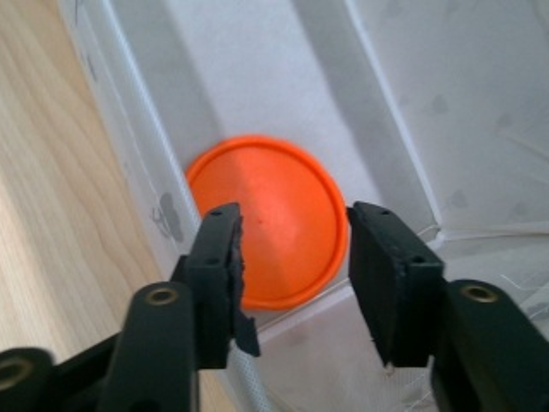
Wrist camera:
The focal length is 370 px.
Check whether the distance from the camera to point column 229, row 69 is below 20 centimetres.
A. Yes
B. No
B.

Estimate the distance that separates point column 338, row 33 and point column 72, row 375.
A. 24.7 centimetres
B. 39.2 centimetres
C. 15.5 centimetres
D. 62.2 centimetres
B.

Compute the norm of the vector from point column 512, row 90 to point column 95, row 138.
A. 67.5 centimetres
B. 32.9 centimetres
B.

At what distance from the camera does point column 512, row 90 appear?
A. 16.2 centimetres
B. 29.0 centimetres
B.

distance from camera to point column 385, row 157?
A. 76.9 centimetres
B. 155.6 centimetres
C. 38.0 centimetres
C.

